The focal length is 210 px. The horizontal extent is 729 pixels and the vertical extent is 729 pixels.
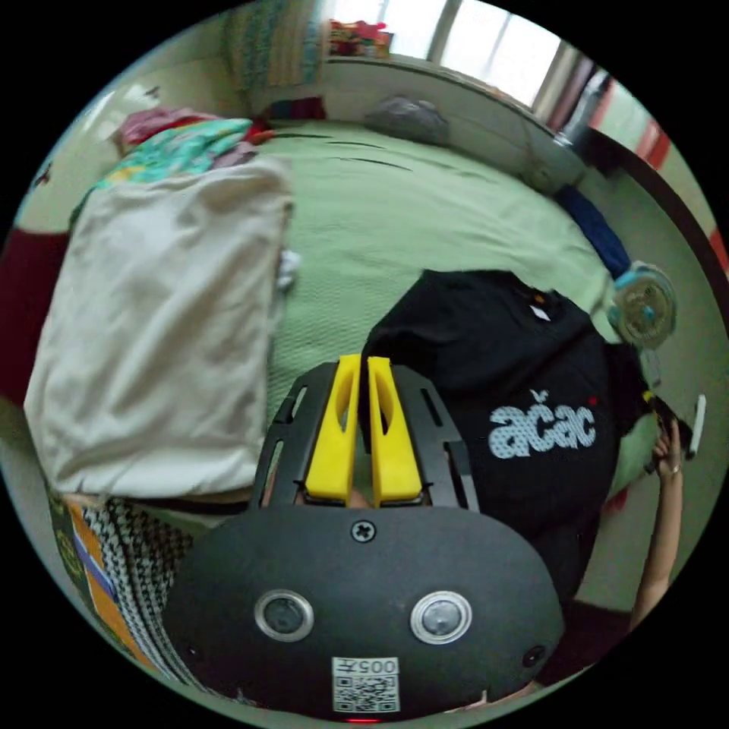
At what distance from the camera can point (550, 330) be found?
0.889ft

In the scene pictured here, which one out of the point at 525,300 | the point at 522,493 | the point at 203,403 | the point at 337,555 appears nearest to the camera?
the point at 337,555

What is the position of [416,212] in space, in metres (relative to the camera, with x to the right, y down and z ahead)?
(0.089, -0.293, 0.329)

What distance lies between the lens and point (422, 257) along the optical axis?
28.4cm

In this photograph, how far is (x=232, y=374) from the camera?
132 millimetres

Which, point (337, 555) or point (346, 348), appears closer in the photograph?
point (337, 555)

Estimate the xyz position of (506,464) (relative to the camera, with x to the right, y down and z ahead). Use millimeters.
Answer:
(170, 117, 214)

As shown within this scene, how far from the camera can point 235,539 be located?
4.0cm

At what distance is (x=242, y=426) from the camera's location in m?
0.143

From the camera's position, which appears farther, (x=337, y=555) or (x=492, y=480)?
(x=492, y=480)

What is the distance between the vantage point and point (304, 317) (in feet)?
0.739

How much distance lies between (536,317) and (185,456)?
1.573 feet

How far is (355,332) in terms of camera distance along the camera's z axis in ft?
0.755

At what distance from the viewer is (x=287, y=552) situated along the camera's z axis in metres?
0.040

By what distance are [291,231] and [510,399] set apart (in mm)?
393

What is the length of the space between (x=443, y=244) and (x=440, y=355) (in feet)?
0.672

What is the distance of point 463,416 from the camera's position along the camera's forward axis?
0.740ft

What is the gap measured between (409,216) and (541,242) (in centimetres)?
41.1

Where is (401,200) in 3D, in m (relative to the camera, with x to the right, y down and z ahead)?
(0.063, -0.329, 0.338)

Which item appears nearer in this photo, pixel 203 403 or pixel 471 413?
pixel 203 403

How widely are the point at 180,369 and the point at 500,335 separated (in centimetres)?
34.6

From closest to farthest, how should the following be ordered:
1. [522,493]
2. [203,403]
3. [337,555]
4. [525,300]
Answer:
1. [337,555]
2. [203,403]
3. [522,493]
4. [525,300]

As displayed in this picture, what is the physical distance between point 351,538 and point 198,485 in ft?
0.475
